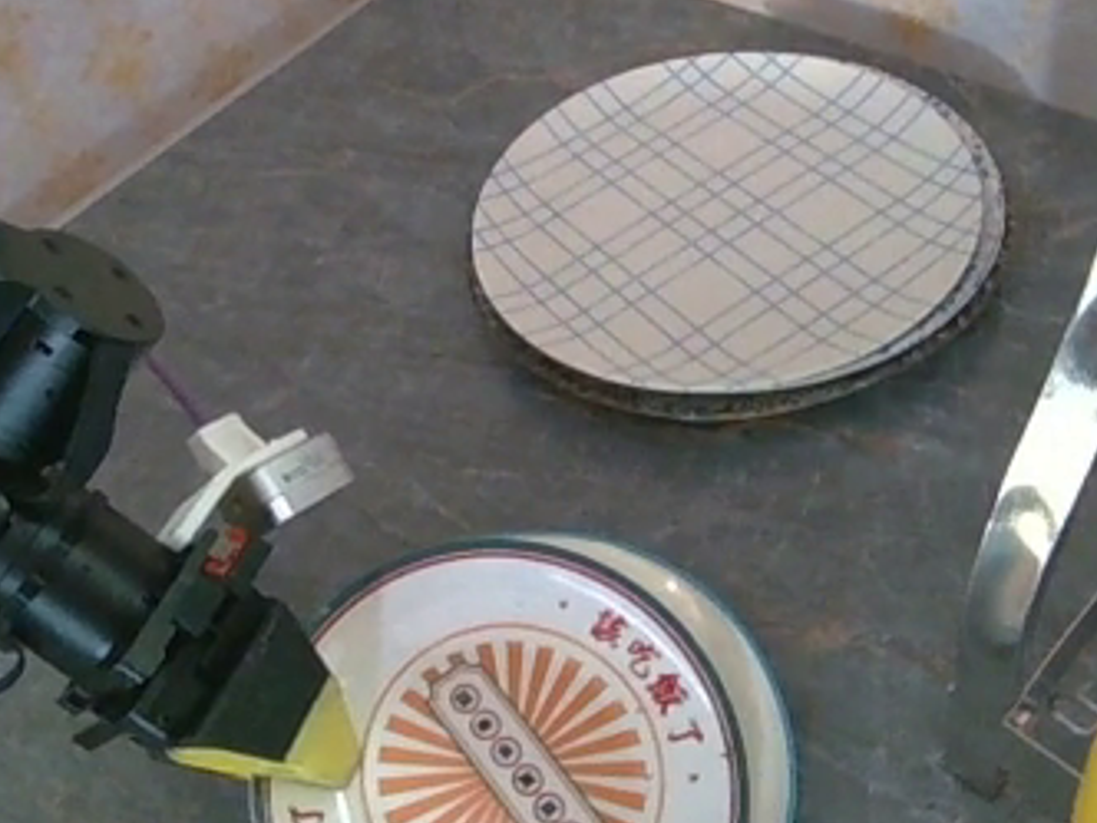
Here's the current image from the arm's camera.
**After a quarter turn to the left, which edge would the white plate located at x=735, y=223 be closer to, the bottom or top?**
top

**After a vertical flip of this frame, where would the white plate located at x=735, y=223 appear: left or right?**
right

